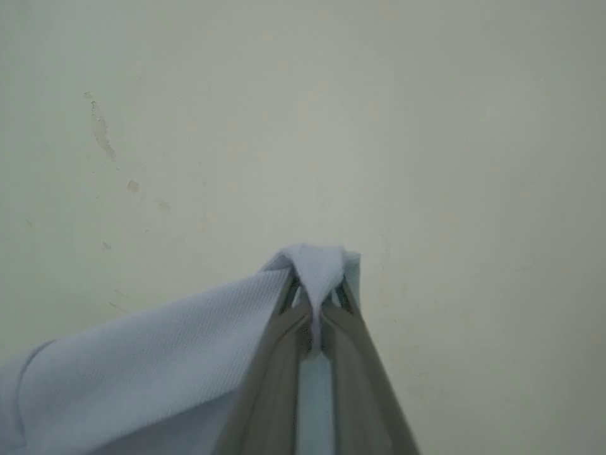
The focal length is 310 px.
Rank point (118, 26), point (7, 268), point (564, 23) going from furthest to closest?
1. point (7, 268)
2. point (118, 26)
3. point (564, 23)

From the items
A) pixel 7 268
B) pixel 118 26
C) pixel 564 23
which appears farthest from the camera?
pixel 7 268

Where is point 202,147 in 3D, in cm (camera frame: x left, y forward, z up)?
(13.1, 41.3, 10.4)

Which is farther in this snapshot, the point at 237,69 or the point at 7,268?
the point at 7,268

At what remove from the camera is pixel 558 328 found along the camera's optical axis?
389 millimetres

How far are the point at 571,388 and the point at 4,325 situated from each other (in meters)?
0.871

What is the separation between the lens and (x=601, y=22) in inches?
12.89

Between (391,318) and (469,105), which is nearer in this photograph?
(469,105)

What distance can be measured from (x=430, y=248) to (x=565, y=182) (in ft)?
0.594

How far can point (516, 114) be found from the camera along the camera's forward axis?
1.161ft

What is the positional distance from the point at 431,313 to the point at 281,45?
38.8cm

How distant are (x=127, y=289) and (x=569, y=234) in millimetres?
596

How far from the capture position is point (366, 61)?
1.197ft

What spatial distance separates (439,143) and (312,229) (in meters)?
0.191

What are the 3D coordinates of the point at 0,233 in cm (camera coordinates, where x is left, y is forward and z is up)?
(46.3, 47.8, -0.9)

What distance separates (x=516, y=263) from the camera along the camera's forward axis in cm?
37.7

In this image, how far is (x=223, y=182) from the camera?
419 millimetres

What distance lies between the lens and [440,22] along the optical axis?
34.9cm

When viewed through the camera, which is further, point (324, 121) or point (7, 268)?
point (7, 268)

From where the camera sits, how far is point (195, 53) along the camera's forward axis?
39.0 cm

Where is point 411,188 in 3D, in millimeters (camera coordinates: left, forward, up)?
(-137, 387, 49)

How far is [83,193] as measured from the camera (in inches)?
17.73

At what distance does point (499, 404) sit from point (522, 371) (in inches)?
2.43
